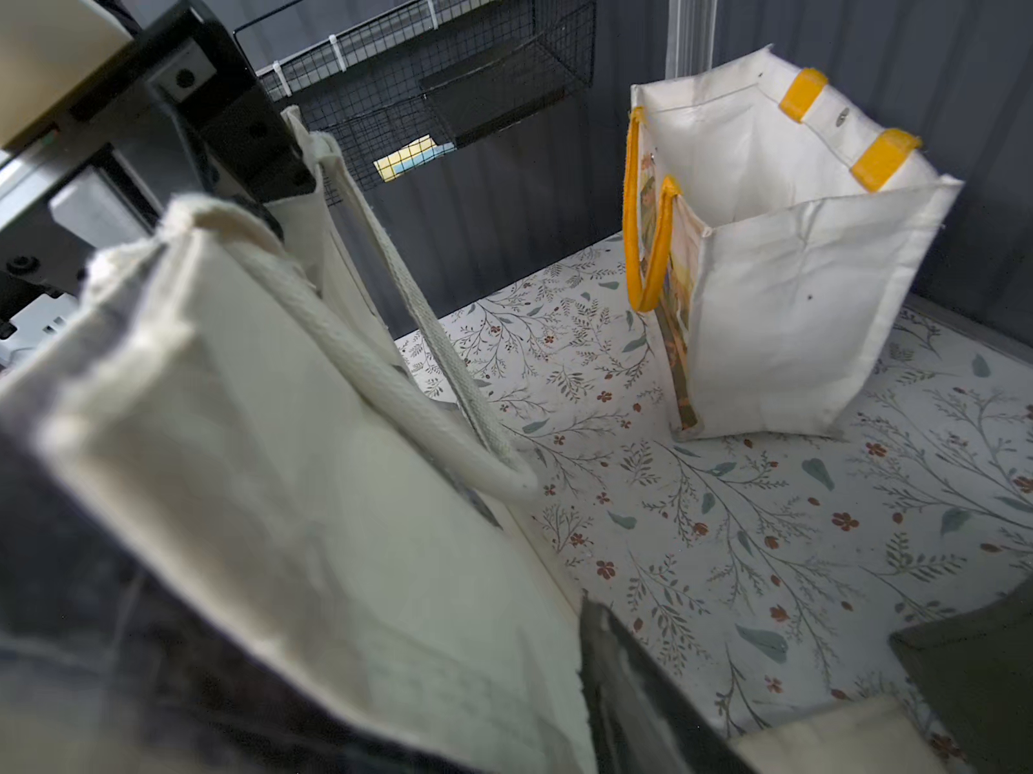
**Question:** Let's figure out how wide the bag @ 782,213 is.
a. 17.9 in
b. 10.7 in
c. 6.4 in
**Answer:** b

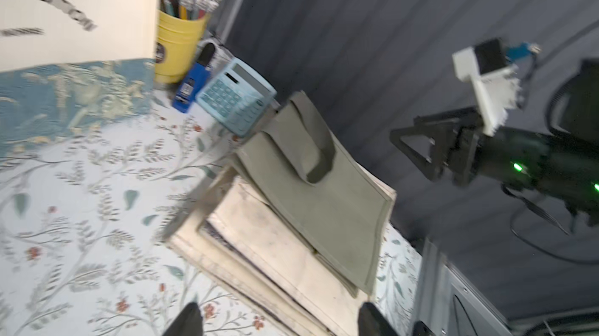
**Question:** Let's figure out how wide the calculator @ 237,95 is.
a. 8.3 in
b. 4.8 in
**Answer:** b

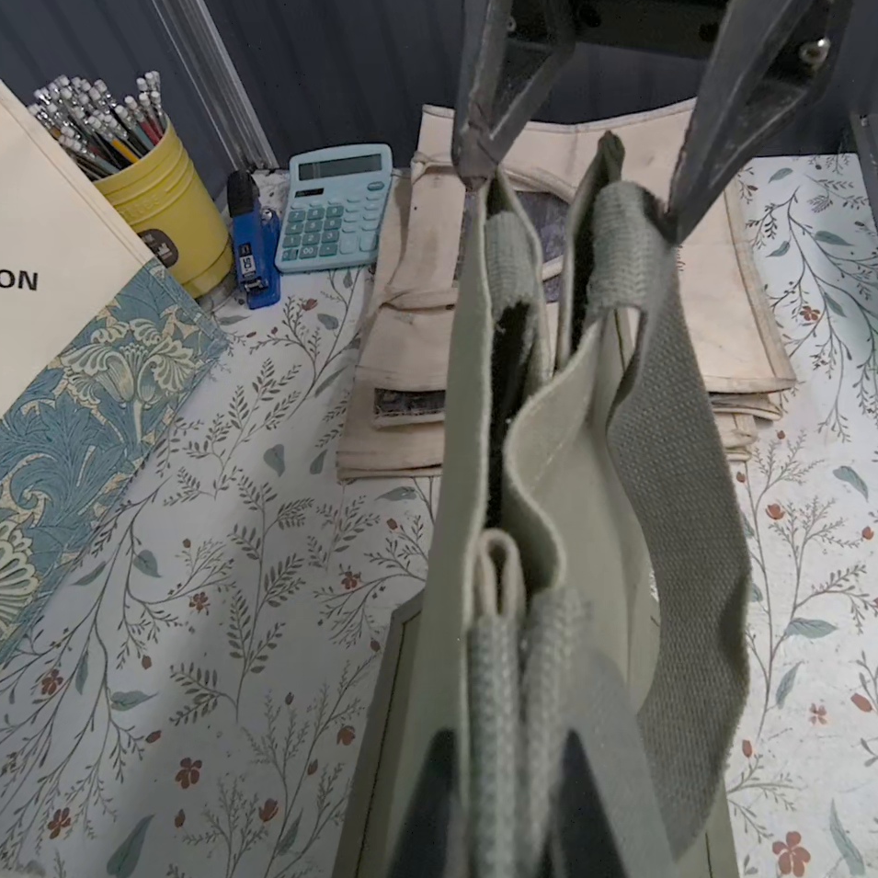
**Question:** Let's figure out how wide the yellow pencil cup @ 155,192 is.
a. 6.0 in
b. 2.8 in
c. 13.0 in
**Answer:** b

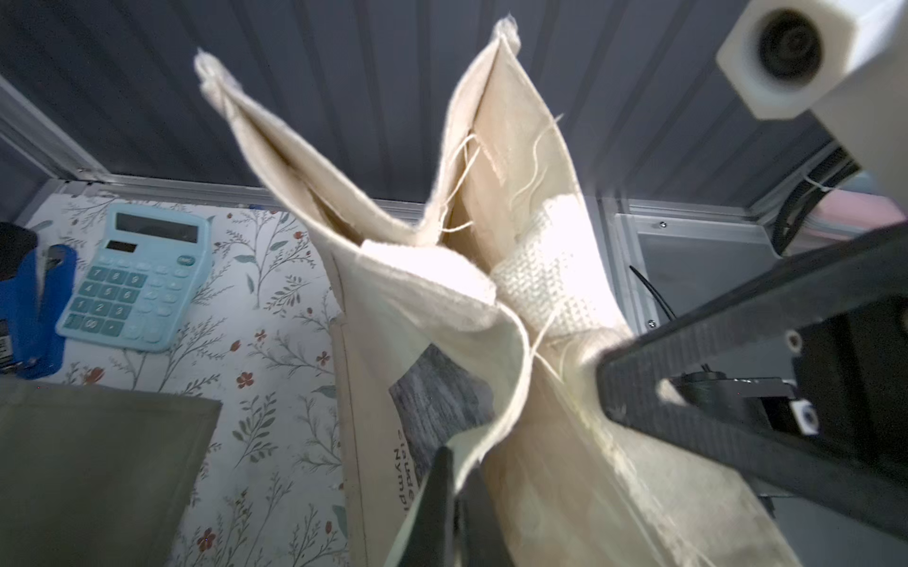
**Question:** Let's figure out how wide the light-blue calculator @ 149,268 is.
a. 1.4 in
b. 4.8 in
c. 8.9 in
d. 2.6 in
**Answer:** b

